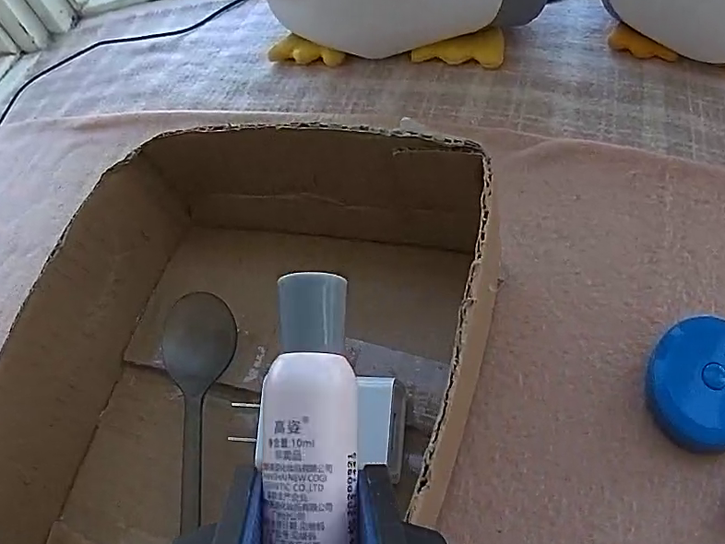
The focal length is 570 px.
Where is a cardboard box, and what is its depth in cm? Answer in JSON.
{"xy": [11, 396], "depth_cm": 21.2}
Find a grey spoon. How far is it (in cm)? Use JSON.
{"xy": [200, 360], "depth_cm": 23.0}
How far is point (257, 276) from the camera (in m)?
0.257
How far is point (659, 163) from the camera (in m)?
0.219
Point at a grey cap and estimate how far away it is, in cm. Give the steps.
Location: (314, 314)
Edges: (278, 311), (345, 313)
Size in the image = sqrt((345 - 278)^2 + (313 - 311)^2) = 67 px
Physical size: about 1.5 cm
Distance = focal length * physical size / size in the image = 570 * 1.5 / 67 = 12.8 cm
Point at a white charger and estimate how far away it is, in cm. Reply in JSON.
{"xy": [385, 419], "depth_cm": 18.0}
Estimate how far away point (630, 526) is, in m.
0.163
